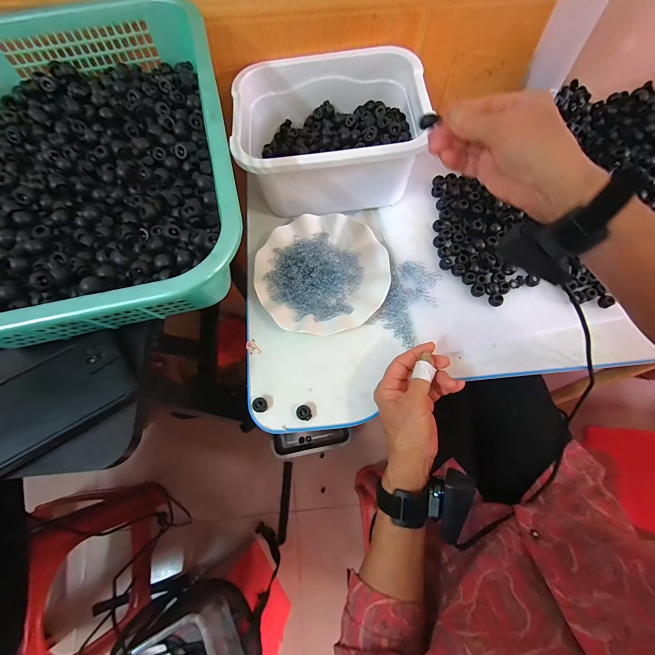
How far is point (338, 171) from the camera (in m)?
0.389
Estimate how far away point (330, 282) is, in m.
0.423
